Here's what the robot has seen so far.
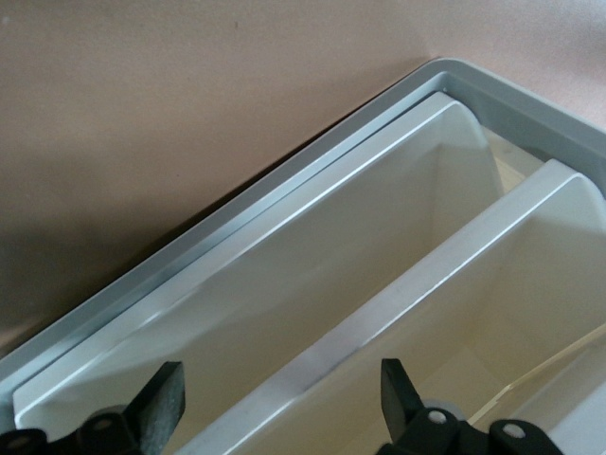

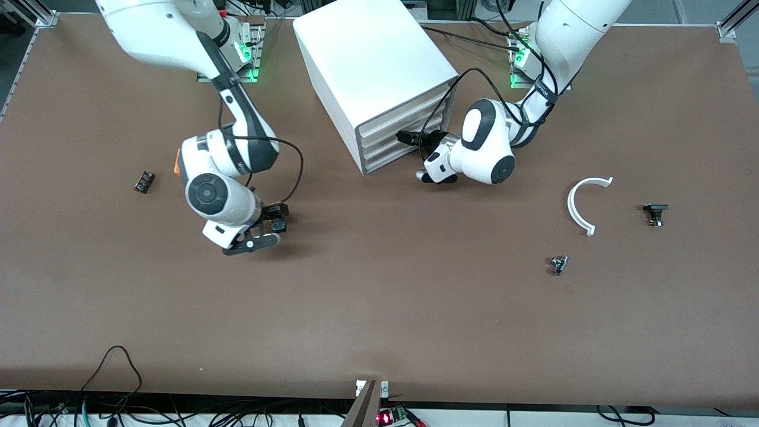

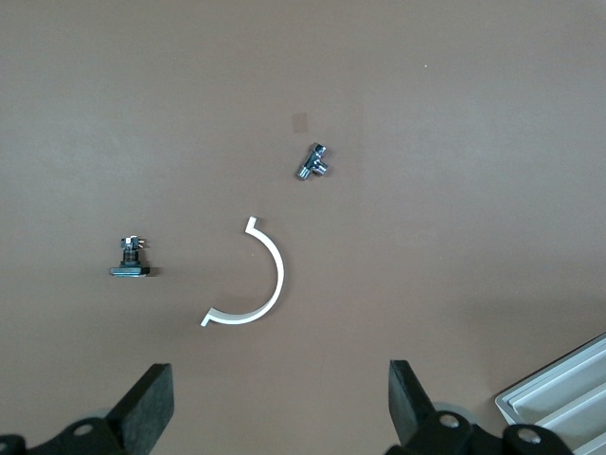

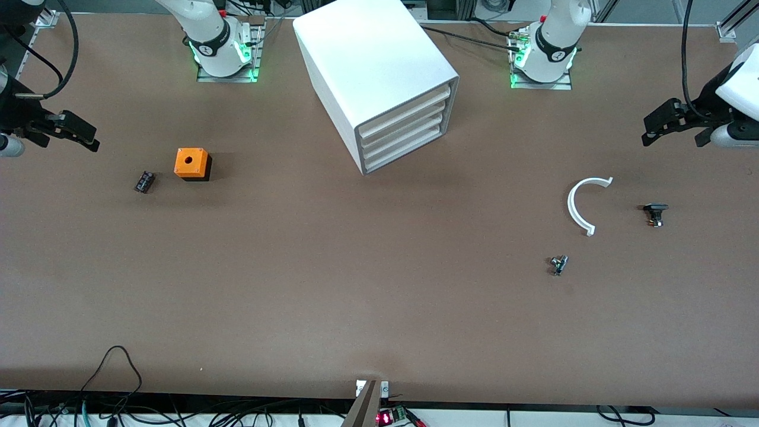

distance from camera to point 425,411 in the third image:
11 cm
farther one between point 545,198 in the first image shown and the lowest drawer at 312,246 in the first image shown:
the lowest drawer at 312,246 in the first image shown
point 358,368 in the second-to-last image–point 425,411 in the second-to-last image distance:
53 cm
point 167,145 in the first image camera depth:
14 cm
